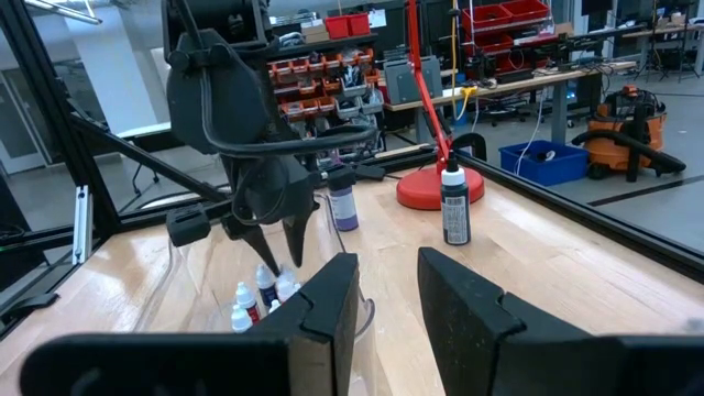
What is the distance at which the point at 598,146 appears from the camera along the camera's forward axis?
6.892 ft

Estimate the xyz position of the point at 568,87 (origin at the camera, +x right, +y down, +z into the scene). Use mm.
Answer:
(1555, -812, 2566)

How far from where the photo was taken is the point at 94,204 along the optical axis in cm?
68.0

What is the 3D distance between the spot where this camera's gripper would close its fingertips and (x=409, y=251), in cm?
36.4

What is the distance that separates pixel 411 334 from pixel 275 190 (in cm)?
18.2

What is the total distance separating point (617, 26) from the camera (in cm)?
353.6

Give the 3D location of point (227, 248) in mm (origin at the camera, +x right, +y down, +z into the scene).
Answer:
(-206, 79, 575)

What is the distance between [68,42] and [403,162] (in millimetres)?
4147

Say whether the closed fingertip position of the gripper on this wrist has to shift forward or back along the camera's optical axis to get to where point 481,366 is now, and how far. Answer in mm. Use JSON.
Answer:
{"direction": "back", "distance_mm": 44}

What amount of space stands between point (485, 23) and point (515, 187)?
10.720ft

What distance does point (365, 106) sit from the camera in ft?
6.878

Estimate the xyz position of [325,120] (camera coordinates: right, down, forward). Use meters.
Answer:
(-0.177, -0.474, 2.147)

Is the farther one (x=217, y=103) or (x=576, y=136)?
(x=576, y=136)

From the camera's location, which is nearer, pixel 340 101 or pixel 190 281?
pixel 190 281

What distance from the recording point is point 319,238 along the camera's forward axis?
55.1cm

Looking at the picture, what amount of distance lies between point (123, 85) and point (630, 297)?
444.8 centimetres

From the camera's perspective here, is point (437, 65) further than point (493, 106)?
No

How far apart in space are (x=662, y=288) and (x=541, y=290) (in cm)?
10.3

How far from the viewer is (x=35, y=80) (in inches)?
23.75

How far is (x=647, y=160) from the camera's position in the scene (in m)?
2.046

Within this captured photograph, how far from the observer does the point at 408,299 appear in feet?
1.232

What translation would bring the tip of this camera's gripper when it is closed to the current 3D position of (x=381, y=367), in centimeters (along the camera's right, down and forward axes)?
(1.2, 12.4, 19.0)

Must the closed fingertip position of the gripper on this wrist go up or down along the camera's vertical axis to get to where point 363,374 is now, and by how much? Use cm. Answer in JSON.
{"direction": "down", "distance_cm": 12.8}

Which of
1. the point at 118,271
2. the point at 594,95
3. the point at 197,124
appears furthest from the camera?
the point at 594,95

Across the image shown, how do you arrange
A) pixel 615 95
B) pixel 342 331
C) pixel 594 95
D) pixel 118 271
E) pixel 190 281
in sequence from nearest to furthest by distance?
pixel 342 331 < pixel 190 281 < pixel 118 271 < pixel 615 95 < pixel 594 95

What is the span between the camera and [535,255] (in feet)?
1.336

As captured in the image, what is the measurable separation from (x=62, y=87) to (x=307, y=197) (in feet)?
2.007
